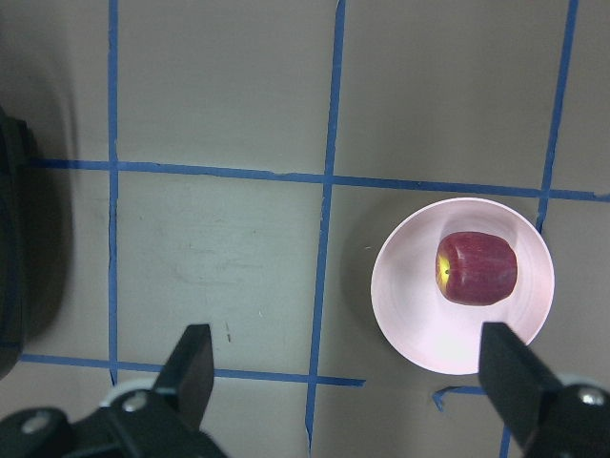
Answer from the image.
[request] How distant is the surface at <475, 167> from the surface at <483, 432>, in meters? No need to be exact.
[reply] Around 0.32 meters, point to point.
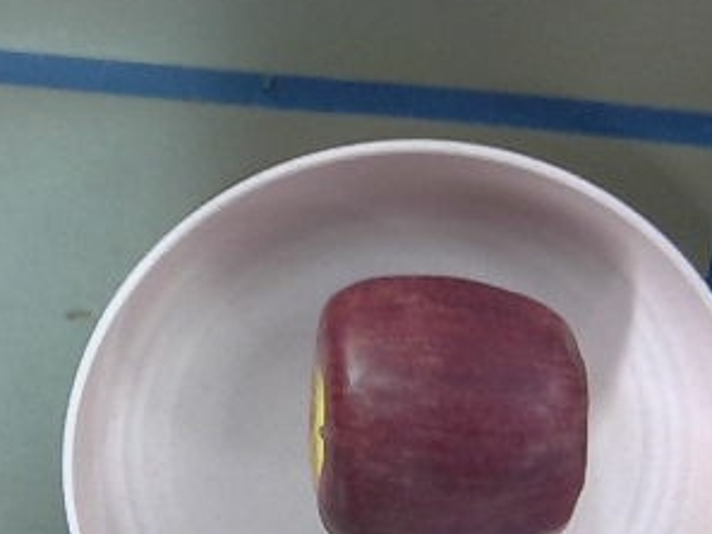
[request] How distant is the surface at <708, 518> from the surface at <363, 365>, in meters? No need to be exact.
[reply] Around 0.13 meters, point to point.
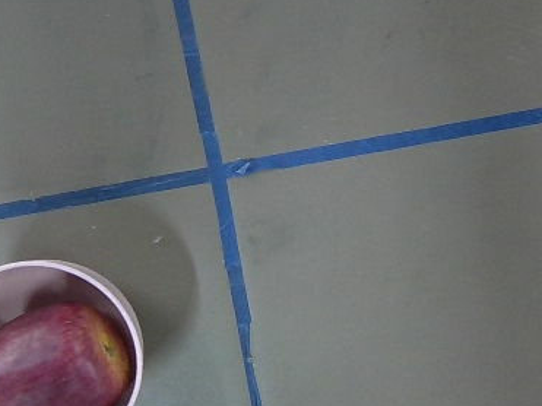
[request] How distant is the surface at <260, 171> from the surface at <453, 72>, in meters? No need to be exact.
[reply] Around 0.14 meters, point to point.
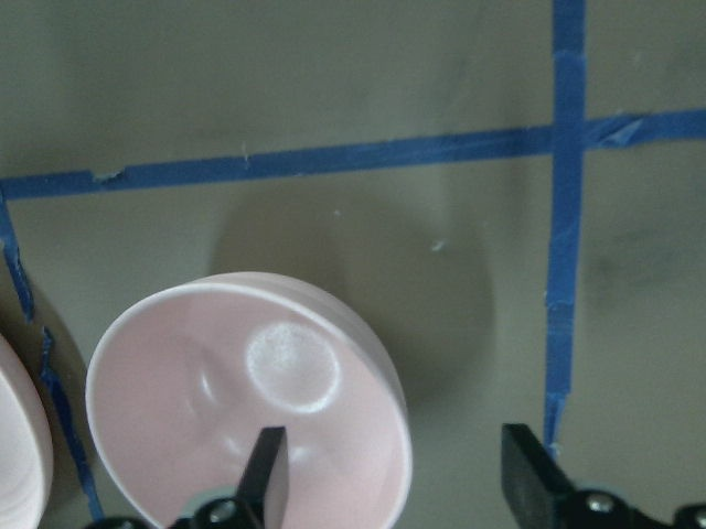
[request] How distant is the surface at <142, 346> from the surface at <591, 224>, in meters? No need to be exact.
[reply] Around 0.17 meters, point to point.
